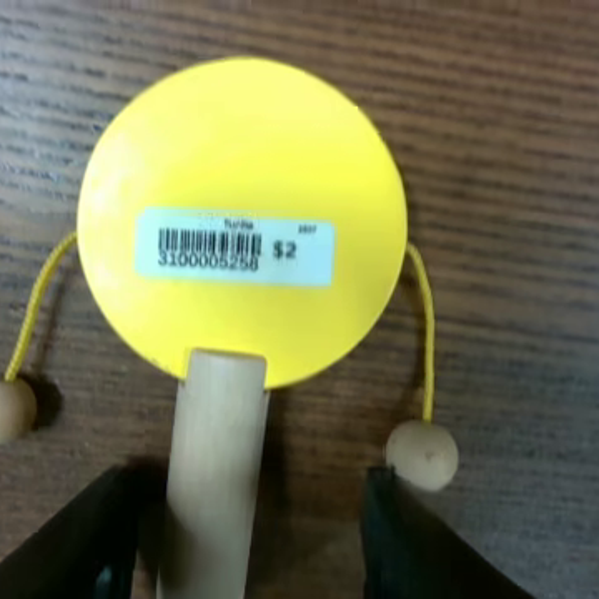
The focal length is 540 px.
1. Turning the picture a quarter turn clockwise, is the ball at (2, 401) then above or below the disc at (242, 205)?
Above.
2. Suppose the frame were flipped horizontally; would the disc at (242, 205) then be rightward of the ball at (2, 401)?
No.
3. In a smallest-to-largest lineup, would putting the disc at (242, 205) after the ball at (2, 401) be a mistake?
No.
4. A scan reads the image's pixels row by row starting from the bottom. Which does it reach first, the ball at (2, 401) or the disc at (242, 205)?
The ball.
